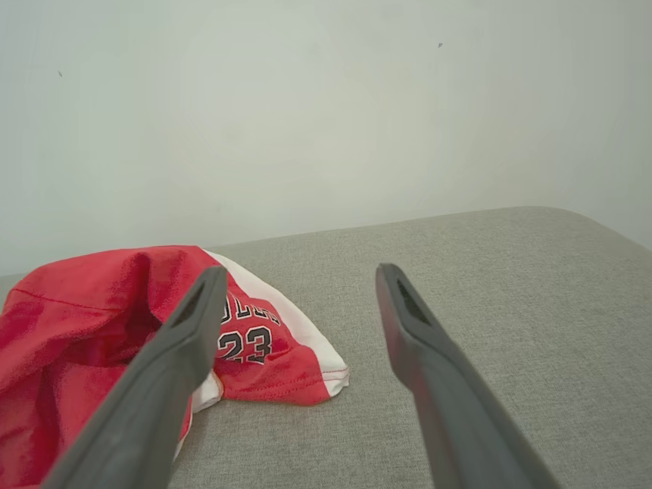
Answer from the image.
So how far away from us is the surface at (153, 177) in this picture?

Estimated at 608 mm.

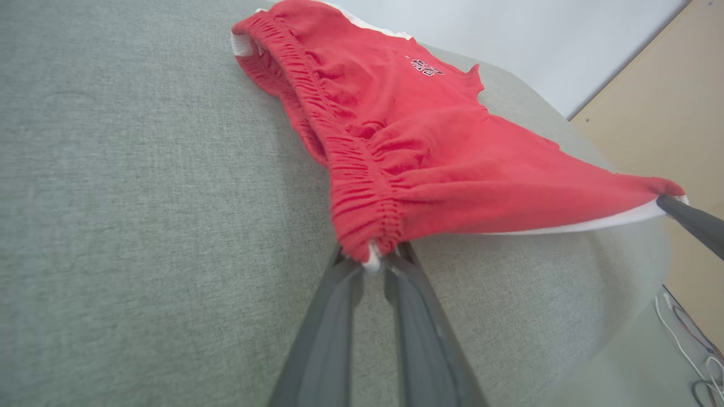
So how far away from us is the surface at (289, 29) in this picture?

Estimated at 187 mm.

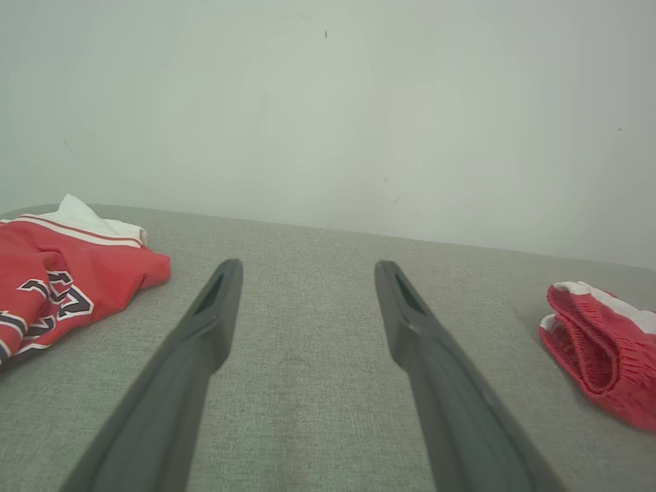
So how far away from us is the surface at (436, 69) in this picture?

Estimated at 545 mm.

